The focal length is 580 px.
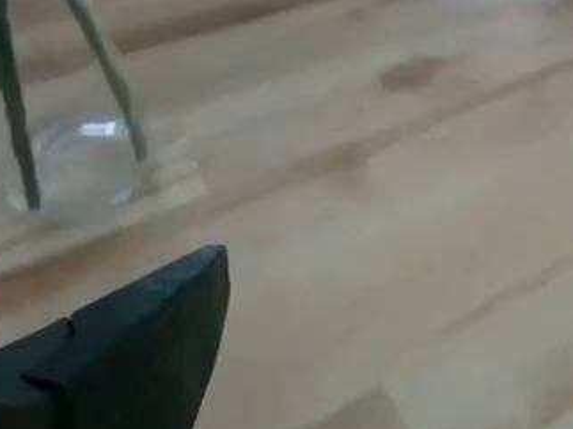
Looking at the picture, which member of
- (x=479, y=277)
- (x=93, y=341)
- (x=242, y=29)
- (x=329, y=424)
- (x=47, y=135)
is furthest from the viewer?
(x=242, y=29)

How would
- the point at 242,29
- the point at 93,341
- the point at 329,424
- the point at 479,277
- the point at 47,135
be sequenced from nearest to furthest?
the point at 93,341 < the point at 329,424 < the point at 479,277 < the point at 47,135 < the point at 242,29

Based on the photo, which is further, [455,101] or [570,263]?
[455,101]

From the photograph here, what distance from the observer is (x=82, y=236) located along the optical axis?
219 millimetres

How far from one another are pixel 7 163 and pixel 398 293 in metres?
0.16

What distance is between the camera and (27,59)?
269 millimetres

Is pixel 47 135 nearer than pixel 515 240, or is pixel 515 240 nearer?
pixel 515 240

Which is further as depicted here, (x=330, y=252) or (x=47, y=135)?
(x=47, y=135)

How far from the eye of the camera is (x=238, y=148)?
24.1 cm

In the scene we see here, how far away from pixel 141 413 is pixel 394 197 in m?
0.16

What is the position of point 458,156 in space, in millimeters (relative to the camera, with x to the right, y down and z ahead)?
(74, -25, 239)

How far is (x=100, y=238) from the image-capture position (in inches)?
8.59

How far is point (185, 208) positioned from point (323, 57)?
103 millimetres

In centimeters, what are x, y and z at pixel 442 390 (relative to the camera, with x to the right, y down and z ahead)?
(5.1, 5.8, 18.6)

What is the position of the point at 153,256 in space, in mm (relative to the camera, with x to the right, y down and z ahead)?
(-46, 14, 214)

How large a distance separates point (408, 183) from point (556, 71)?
11.0 cm

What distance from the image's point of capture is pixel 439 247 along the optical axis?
21.5 centimetres

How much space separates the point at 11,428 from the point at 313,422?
13.6 centimetres

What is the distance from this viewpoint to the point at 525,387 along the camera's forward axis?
18.5 cm

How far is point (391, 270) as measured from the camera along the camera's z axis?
0.21 metres

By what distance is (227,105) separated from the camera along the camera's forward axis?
255mm

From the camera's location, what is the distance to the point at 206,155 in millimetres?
240

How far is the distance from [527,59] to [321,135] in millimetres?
120
